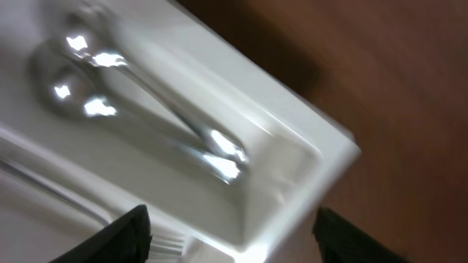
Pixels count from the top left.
Input: Align with the spoon @ <63, 79>: left or right?
Output: left
Input: Estimate how much forward motion is left before the fingertips draw level with the spoon @ <63, 79>. (Unit: inches) A rough figure will do. Number only.
Output: 4
Input: Looking at the wrist feed, should the fingers be moved up or down to point at the spoon @ <63, 79>?
Output: up
